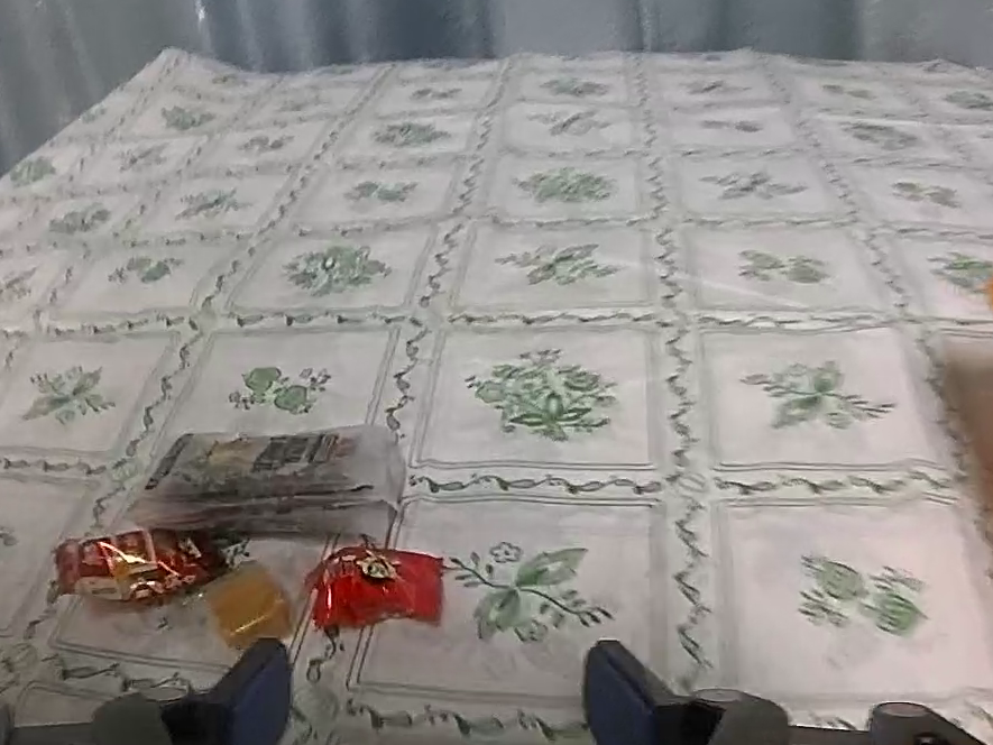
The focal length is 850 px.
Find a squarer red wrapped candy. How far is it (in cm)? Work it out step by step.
Location: (380, 583)
Edges: (309, 590), (442, 580)
Span in pixels = sqrt((442 - 309)^2 + (590 - 580)^2) = 133 px
Actual span: about 3.8 cm
Distance from the camera = focal length * actual span / span in pixels = 850 * 3.8 / 133 = 24.3 cm
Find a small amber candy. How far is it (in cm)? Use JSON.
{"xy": [247, 612], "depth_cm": 23.6}
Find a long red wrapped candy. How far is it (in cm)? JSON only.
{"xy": [135, 567], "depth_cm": 24.4}
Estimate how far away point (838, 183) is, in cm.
39.5
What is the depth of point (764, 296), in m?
0.32
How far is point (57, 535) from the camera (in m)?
0.28
